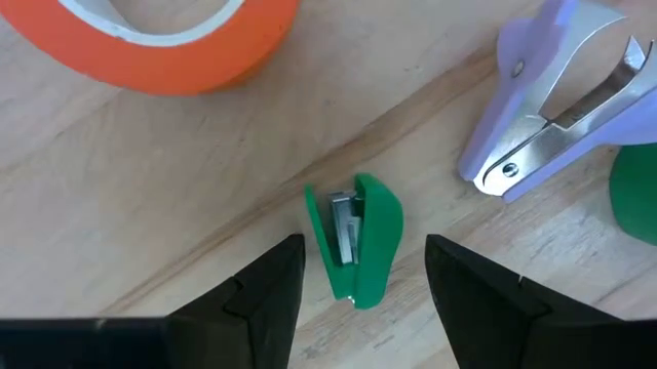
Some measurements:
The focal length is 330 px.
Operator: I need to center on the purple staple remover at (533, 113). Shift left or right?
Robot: Easy: right.
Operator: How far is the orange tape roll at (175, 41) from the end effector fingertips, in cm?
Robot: Distance is 7.8 cm.
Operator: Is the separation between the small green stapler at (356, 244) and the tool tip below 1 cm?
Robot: no
